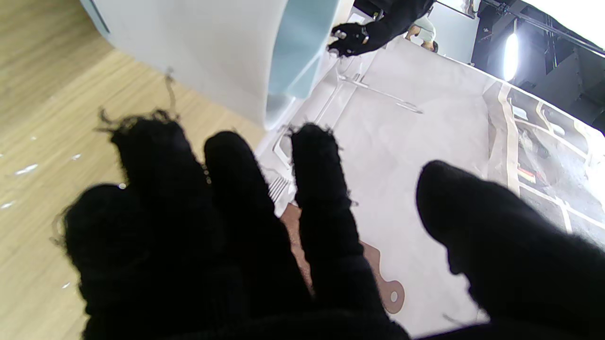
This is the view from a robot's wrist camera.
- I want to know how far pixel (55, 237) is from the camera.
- 19.6 cm
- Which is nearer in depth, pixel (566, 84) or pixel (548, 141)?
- pixel (548, 141)
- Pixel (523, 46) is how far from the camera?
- 361.6 cm
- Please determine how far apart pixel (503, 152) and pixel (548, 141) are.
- 26.1 cm
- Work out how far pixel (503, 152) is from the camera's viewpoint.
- 85.9 cm
